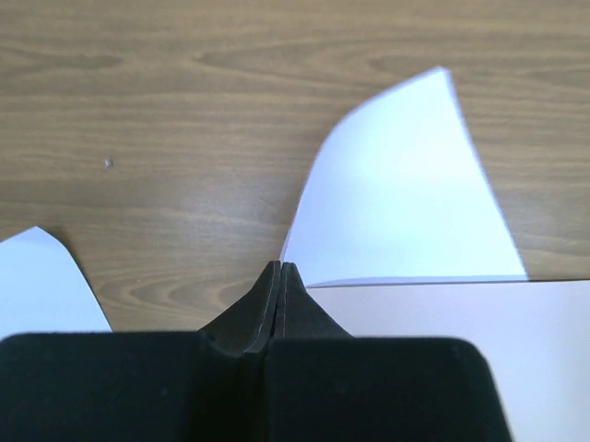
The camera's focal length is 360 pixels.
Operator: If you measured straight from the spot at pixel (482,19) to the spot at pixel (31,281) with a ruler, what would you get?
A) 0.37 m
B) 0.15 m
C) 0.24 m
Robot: A
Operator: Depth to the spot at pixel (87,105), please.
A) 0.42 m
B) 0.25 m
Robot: B
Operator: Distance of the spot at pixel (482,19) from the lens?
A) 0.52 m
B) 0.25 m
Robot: B
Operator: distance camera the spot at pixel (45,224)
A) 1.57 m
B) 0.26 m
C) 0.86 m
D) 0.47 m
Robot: B
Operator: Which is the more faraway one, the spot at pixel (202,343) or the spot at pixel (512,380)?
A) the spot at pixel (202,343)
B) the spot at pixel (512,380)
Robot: B
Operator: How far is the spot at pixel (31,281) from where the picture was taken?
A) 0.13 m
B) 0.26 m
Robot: B
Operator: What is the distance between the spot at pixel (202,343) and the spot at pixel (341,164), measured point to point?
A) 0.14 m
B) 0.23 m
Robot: B
